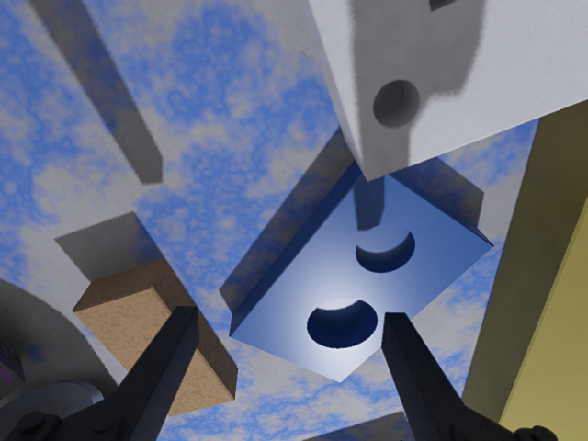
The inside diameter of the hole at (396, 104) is 1.2 centimeters.
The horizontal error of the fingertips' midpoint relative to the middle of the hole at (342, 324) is 3.4 centimeters.
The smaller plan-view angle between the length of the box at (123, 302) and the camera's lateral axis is 71°.
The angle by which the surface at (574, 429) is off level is 0°.
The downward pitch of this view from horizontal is 60°.
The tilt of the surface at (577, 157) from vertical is 0°.
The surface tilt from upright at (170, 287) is 0°.
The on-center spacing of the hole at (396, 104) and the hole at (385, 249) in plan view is 6.2 centimeters.
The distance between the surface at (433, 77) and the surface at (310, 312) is 10.6 centimeters.
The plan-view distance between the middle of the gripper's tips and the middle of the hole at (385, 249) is 4.2 centimeters.
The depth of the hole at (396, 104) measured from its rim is 1.2 centimeters.
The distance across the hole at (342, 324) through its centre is 3.2 centimeters.
